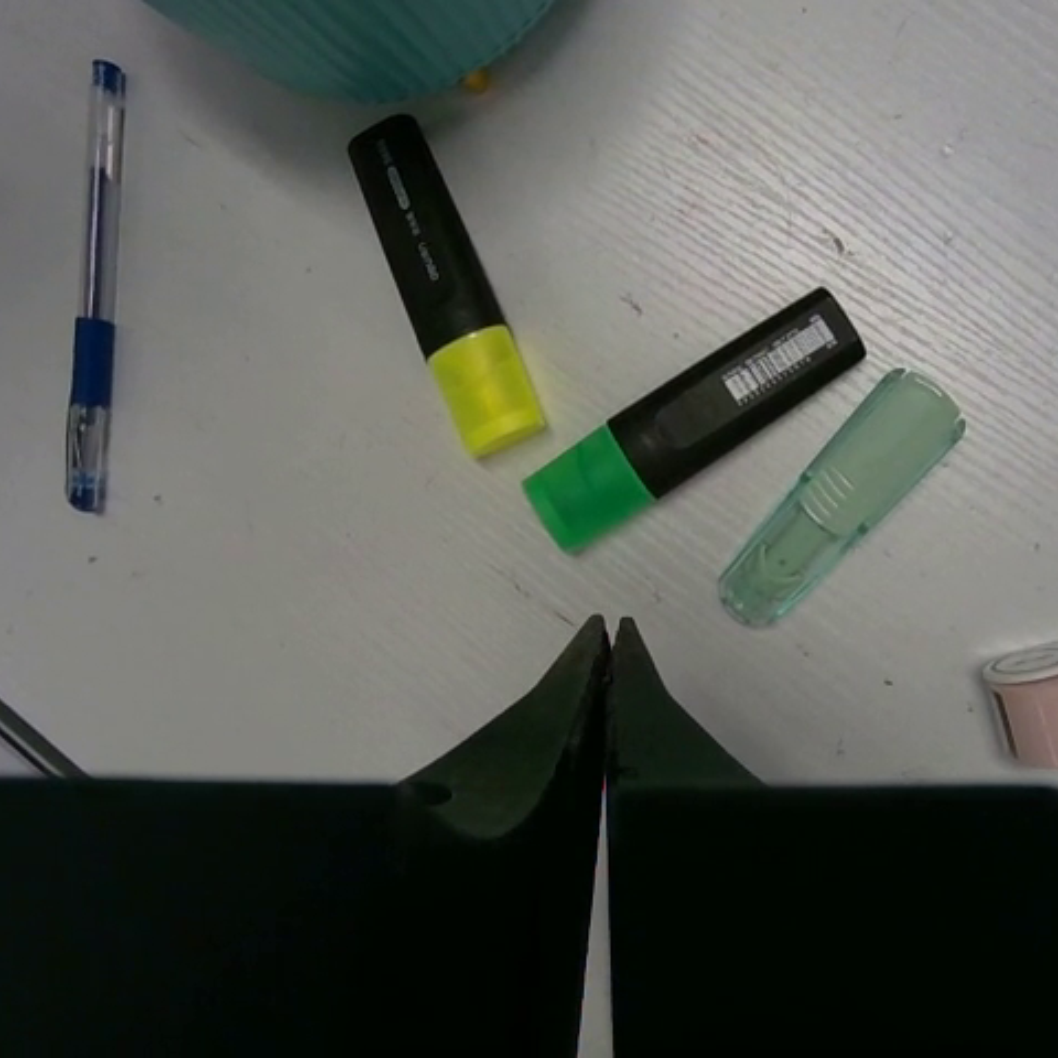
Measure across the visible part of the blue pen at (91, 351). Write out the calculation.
True size ~ 15.0 cm
Endpoints: (83, 510), (108, 63)
Apparent size = sqrt((108 - 83)**2 + (510 - 63)**2) = 448 px
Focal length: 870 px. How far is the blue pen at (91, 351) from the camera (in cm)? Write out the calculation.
Distance = focal length * true size / apparent size = 870 * 15.0 / 448 = 29.1 cm
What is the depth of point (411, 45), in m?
0.222
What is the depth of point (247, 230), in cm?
28.3
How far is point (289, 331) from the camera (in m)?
0.283
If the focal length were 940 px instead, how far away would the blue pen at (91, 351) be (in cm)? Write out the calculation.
Distance = focal length * true size / apparent size = 940 * 15.0 / 448 = 31.5 cm
